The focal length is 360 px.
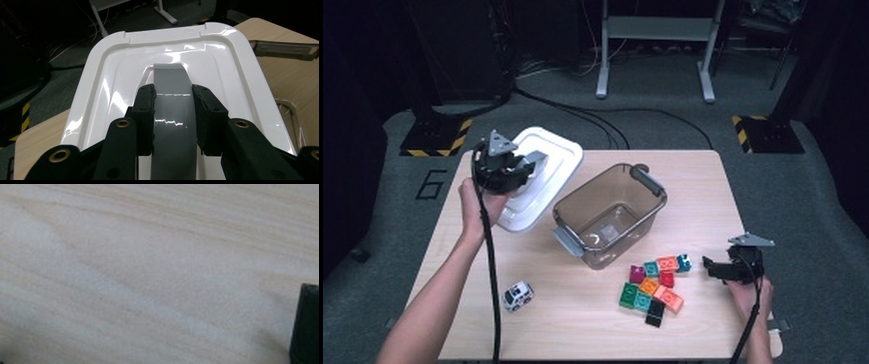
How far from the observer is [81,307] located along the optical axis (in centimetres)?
10.6

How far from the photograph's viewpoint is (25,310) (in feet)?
0.341

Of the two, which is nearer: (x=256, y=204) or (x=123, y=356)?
(x=123, y=356)

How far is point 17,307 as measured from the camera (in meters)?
0.104

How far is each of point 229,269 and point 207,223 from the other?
1.9 centimetres

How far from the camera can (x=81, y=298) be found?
4.24 inches

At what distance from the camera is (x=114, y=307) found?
10.8cm

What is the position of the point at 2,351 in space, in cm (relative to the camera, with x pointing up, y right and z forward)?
(-2.2, -4.5, 9.7)

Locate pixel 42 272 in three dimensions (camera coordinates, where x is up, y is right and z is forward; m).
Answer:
(0.001, -0.037, 0.111)

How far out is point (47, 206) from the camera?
12.4cm

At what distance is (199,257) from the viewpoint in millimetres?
120

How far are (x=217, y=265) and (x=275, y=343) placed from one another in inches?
1.14

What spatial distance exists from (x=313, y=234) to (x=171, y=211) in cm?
4.8

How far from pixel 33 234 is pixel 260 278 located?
0.246 ft

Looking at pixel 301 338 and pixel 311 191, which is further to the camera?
pixel 311 191

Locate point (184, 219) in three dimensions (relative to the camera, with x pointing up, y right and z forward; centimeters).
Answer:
(1.9, 0.8, 12.7)

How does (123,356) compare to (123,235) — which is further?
(123,235)

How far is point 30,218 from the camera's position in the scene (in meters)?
0.120

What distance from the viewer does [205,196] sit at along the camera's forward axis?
132 millimetres
